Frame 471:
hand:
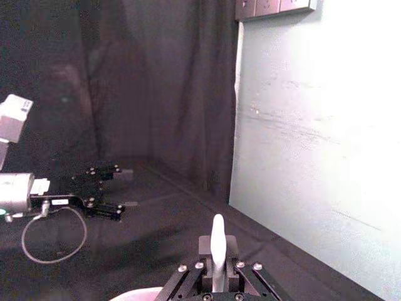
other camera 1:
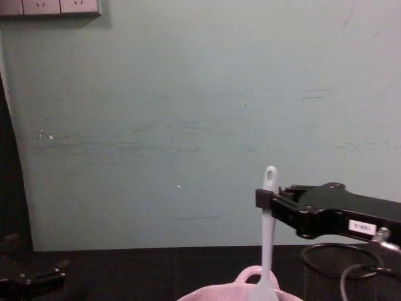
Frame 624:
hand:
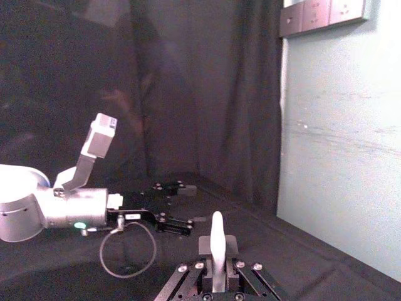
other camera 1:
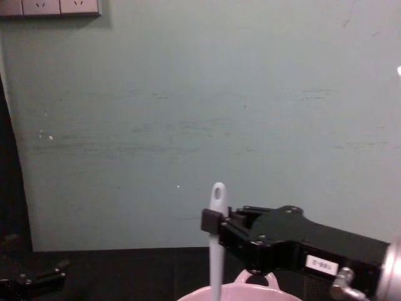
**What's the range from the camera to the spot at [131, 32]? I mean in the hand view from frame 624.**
737 millimeters

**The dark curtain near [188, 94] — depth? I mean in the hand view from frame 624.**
859 millimeters

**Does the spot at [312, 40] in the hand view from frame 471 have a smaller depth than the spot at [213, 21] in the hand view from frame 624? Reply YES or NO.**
YES

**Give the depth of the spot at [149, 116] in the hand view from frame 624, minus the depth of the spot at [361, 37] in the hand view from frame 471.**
245 millimeters

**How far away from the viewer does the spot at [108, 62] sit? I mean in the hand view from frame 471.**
771 millimeters

